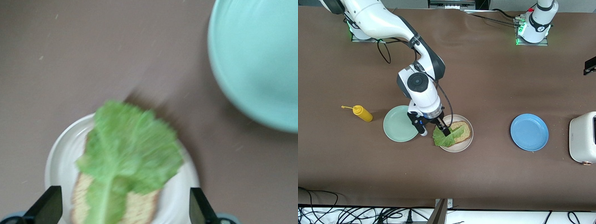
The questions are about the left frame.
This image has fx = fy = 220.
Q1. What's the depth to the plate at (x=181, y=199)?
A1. 27.1 centimetres

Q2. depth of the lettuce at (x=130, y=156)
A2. 24.4 centimetres

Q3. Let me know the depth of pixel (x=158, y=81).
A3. 27.3 centimetres

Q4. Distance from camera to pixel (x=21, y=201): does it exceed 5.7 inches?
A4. Yes

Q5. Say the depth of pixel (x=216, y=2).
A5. 22.5 centimetres

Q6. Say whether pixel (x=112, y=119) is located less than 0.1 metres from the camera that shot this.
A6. No

